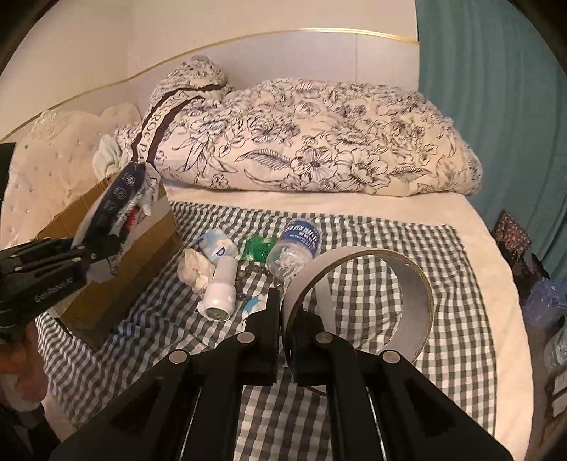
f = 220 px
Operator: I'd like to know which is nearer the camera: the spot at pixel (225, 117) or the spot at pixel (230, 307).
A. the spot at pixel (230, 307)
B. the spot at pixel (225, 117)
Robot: A
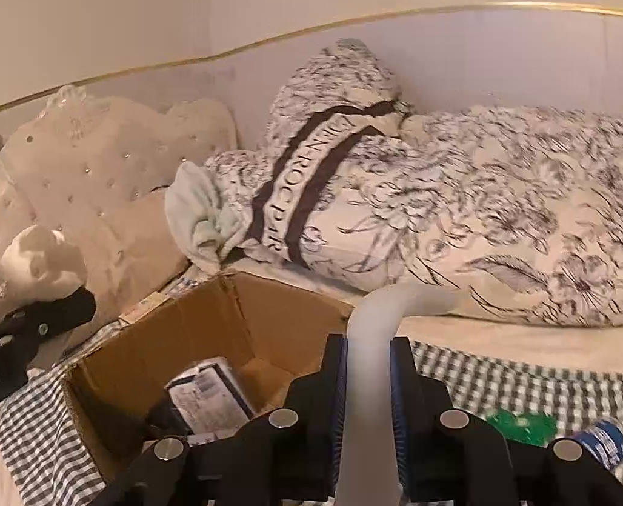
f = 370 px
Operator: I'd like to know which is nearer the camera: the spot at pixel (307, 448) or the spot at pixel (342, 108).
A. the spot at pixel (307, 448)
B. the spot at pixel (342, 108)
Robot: A
